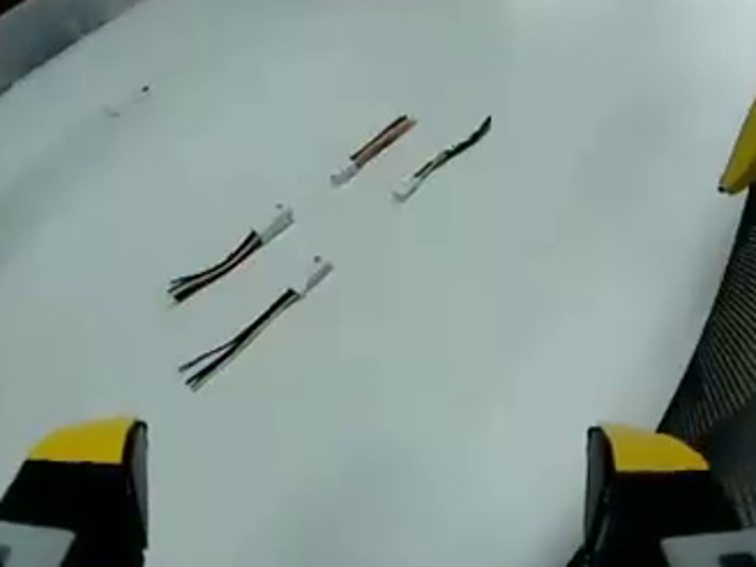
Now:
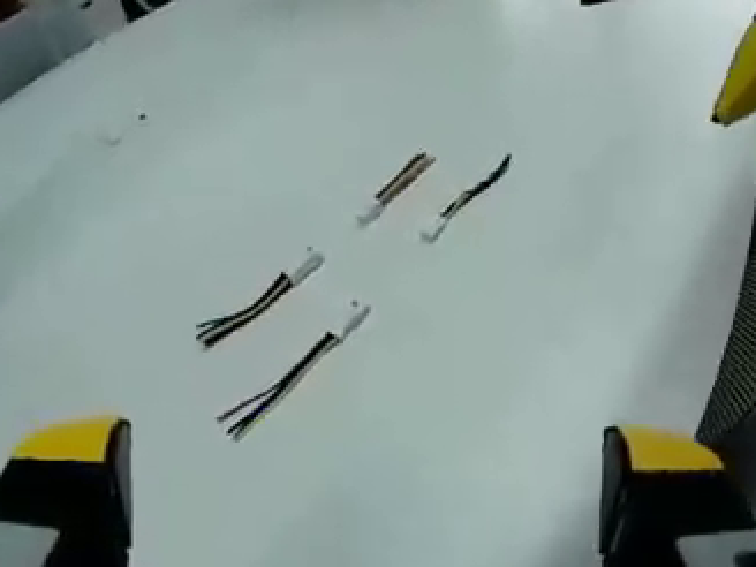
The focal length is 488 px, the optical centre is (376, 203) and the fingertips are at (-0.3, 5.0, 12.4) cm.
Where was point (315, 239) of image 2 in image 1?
[286, 197]
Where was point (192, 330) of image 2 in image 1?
[163, 286]
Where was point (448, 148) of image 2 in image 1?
[430, 112]
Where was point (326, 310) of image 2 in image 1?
[290, 266]
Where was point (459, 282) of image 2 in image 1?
[425, 241]
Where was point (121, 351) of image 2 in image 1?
[100, 309]
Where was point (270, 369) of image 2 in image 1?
[233, 323]
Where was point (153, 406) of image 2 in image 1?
[125, 365]
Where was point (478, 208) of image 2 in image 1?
[454, 169]
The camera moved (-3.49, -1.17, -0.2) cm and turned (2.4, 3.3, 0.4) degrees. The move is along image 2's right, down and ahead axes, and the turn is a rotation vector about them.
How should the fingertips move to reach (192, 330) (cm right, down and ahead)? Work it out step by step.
Match in image 1: (163, 286)
Lens distortion: large, but it has little effect on this depth
Without the rotation = (163, 286) rotated by (-2.4, -3.3, -0.4) degrees = (127, 311)
Parallax in x = 127 - 192 = -65 px
Pixels from centre = 127 - 376 = -249 px
Depth = (focal length * move right - pixels from centre * move ahead) / parallax = (488 * (-3.49) - (-249) * (-0.2)) / (-65) = (-1703.12 - 49.8) / (-65) = -1752.92 / (-65) = 27.0 cm
Right of the camera ~ -10.9 cm
Down from the camera ~ 7.6 cm
From the fingertips = (right, down, depth) - fingertips = (-10.9, 7.6, 27.0) - (-0.3, 5.0, 12.4) = (-10.6, 2.6, 14.6) cm
Is that point where the fingertips would close? no
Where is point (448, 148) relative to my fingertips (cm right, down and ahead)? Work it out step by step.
Match in image 1: (430, 112)
Lens distortion: small
Without the rotation = (430, 112) rotated by (-2.4, -3.3, -0.4) degrees = (401, 133)
Parallax in x = 401 - 448 = -47 px
Pixels from centre = 401 - 376 = 25 px
Depth = (focal length * move right - pixels from centre * move ahead) / parallax = (488 * (-3.49) - 25 * (-0.2)) / (-47) = (-1703.12 - (-5)) / (-47) = -1698.12 / (-47) = 36.1 cm
Right of the camera = (x - centre x) * depth / focal length = (448 - 376) * 36.1 / 488 = 5.3 cm
Down from the camera = (y - centre y) * depth / focal length = (148 - 203) * 36.1 / 488 = -4.1 cm
From the fingertips = (right, down, depth) - fingertips = (5.3, -4.1, 36.1) - (-0.3, 5.0, 12.4) = (5.6, -9.1, 23.7) cm
Is that point where the fingertips would close? no
